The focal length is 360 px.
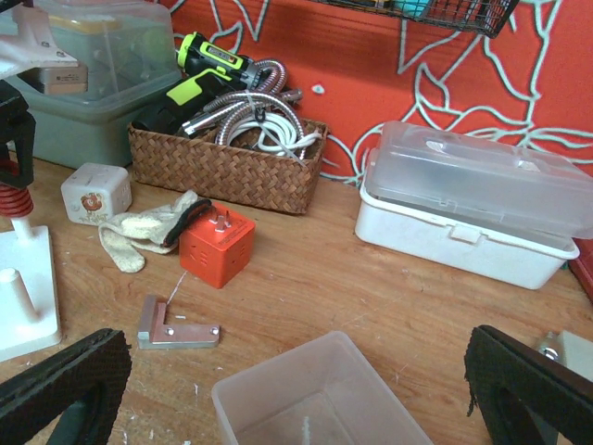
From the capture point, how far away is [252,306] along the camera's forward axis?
376 millimetres

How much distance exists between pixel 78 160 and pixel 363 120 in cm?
43.9

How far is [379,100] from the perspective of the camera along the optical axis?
1.883ft

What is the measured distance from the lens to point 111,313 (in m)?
0.342

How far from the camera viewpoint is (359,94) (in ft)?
1.897

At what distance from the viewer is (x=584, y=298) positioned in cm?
46.8

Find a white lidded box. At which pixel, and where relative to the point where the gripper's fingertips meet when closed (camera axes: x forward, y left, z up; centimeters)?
(473, 209), offset (32.6, -21.0, 4.6)

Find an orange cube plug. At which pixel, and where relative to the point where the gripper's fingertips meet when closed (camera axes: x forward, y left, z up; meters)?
[216, 246], offset (0.260, 0.077, 0.008)

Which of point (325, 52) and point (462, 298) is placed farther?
point (325, 52)

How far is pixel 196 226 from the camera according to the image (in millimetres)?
371

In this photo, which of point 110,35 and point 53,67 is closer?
point 53,67

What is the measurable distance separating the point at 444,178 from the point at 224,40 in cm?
42.5

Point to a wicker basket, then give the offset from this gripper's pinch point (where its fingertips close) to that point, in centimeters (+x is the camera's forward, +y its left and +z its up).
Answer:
(227,162), offset (37.9, 8.8, 10.9)

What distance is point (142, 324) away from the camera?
0.315 m

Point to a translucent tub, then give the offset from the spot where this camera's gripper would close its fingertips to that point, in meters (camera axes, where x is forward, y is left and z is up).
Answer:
[315, 399], offset (0.208, -0.018, -0.118)

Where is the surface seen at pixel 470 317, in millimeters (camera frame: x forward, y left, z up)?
(409, -202, -111)

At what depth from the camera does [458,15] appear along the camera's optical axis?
38.6 centimetres

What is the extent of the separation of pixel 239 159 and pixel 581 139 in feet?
1.614

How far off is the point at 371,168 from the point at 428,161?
0.079 metres

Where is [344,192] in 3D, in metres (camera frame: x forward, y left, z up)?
(0.596, -0.084, 0.047)

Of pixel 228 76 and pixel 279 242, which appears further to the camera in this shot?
pixel 228 76

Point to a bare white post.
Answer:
[9, 278]

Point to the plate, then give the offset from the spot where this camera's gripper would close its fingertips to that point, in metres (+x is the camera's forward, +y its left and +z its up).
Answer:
(28, 306), offset (0.198, 0.219, -0.038)
